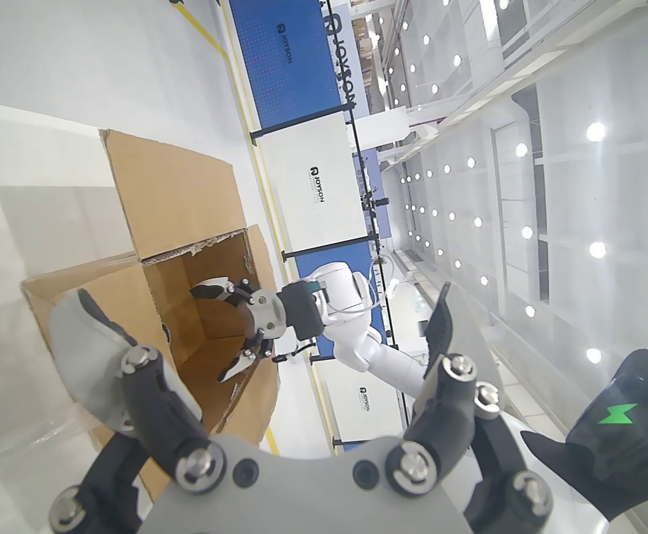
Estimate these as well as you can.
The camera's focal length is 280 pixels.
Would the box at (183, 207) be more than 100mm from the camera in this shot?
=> Yes.
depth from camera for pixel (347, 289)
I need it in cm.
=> The camera is 47.4cm from pixel (347, 289).
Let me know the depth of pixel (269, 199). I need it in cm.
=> Roughly 320.9cm from the viewpoint.
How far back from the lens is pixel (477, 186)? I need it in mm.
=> 6155mm or so.
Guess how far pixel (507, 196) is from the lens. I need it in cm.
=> About 539.3cm from the camera.
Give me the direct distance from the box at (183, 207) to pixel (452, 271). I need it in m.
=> I get 7.938m.
